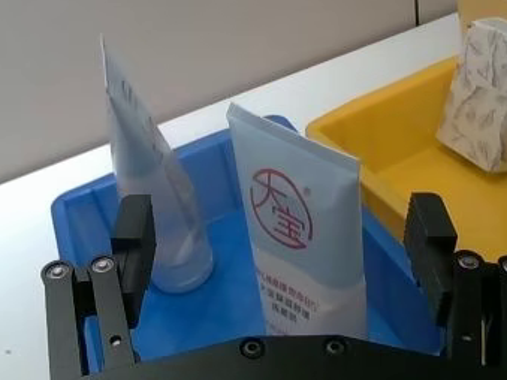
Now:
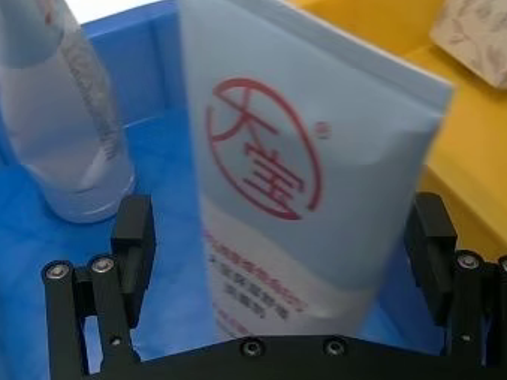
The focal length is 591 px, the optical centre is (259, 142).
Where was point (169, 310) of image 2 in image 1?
hidden
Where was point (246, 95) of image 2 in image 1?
[268, 177]
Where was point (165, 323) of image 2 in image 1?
hidden
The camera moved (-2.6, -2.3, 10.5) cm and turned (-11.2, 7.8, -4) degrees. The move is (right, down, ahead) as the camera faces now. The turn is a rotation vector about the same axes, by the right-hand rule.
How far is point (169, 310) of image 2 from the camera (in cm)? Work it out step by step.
In image 1: hidden, so can't triangulate
Depth by eye ≈ 25.9 cm
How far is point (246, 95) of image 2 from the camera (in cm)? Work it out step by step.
In image 1: (268, 177)
Lens distortion: small
Without the rotation = (268, 177) rotated by (11.2, -7.8, 4) degrees = (188, 58)
Shift in x = 188 - 246 = -58 px
Pixels from centre = 188 - 259 = -71 px
Depth = (focal length × move right - pixels from centre × move ahead) / shift = (591 × (-2.6) - (-71) × 10.5) / (-58) = (-1536.6 - (-745.5)) / (-58) = -791.1 / (-58) = 13.6 cm
